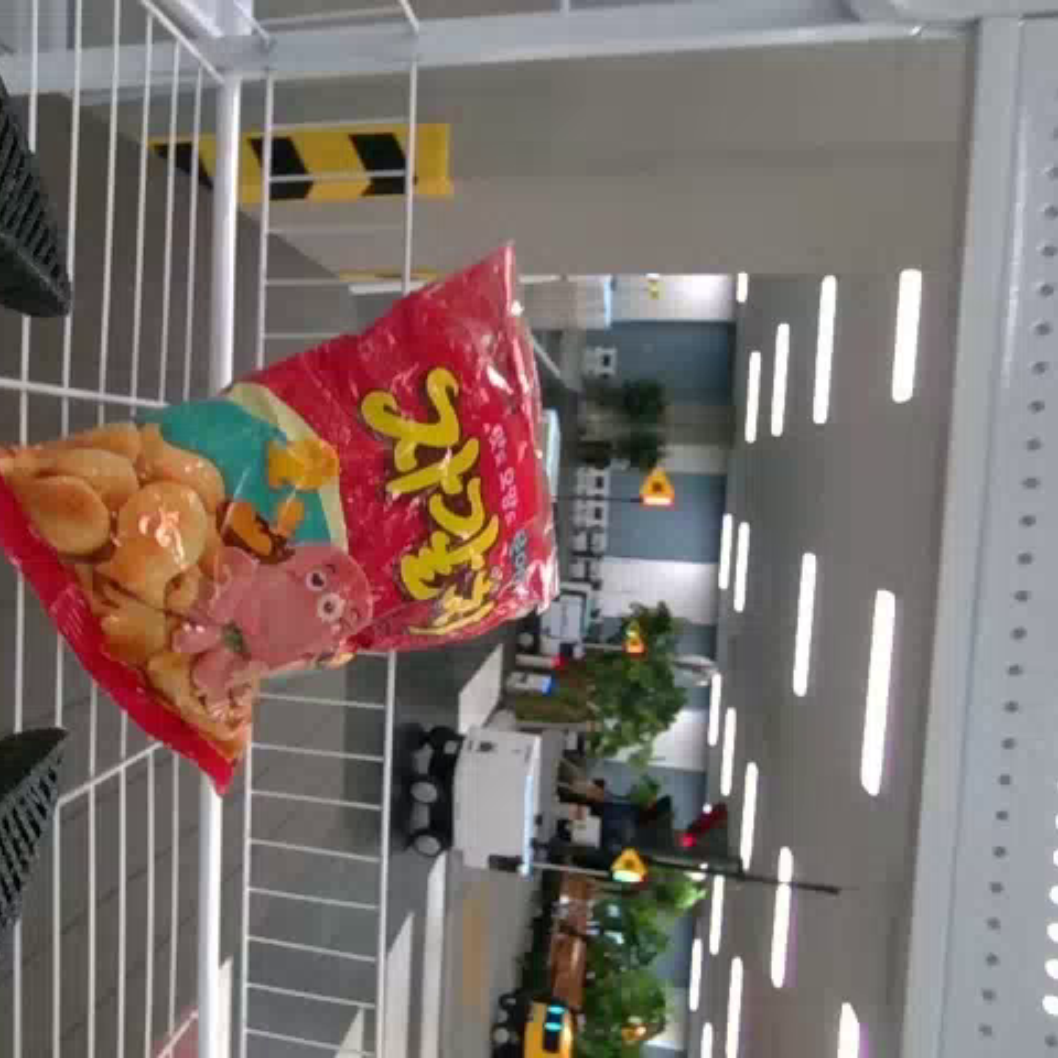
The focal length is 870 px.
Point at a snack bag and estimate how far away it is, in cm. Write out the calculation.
Location: (325, 512)
Opposite edges: (64, 635), (536, 451)
Apparent size = √((536 − 64)² + (635 − 451)²) = 507 px
True size ≈ 20.7 cm
Depth = focal length × true size ÷ apparent size = 870 × 20.7 ÷ 507 = 35.5 cm
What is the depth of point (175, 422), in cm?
31.7
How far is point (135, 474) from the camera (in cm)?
30.3
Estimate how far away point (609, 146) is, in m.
1.368
